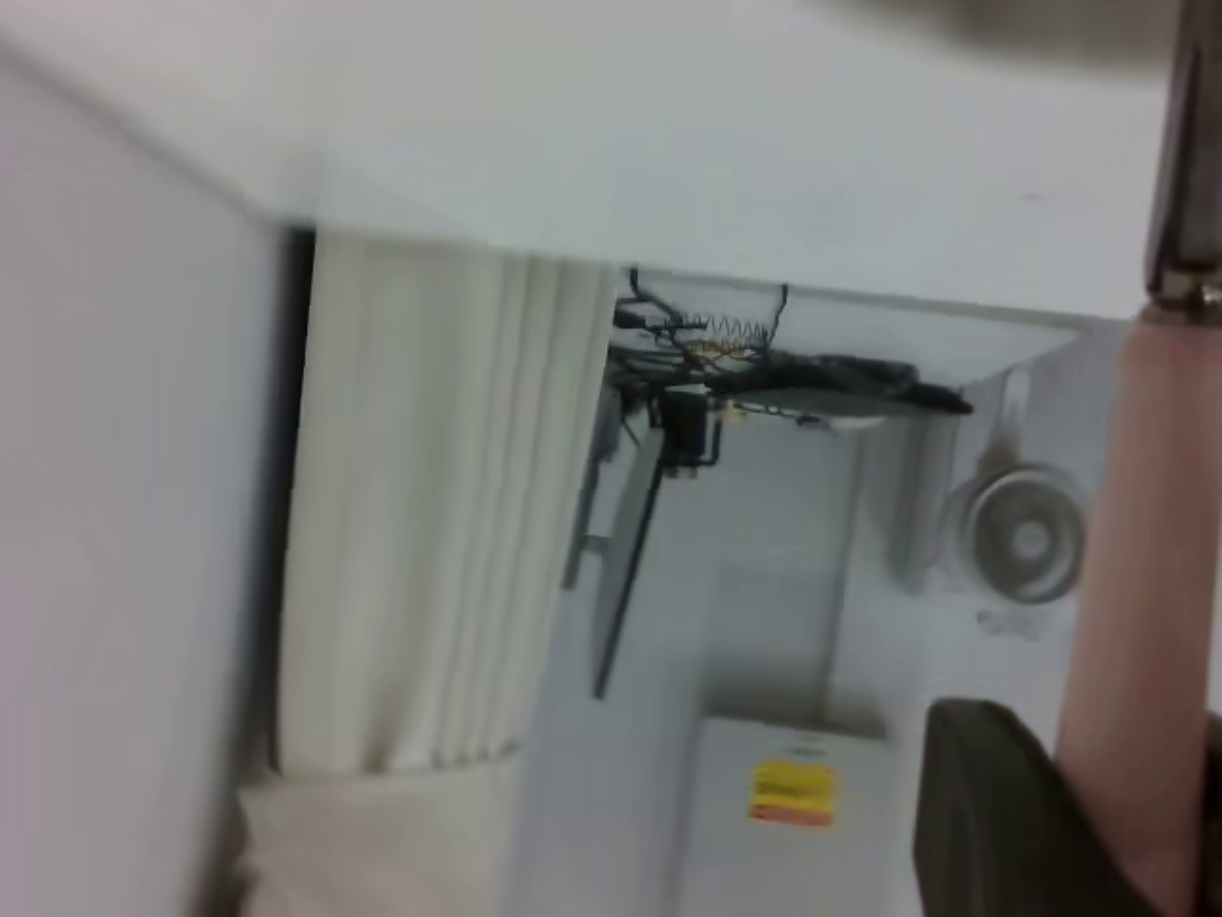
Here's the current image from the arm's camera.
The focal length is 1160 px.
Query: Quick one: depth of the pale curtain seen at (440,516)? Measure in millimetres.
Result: Maybe 665 millimetres.
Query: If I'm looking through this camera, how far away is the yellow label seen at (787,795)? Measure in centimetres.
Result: I'd estimate 224.6 centimetres.
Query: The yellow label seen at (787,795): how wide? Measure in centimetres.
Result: I'd say 15.9 centimetres.
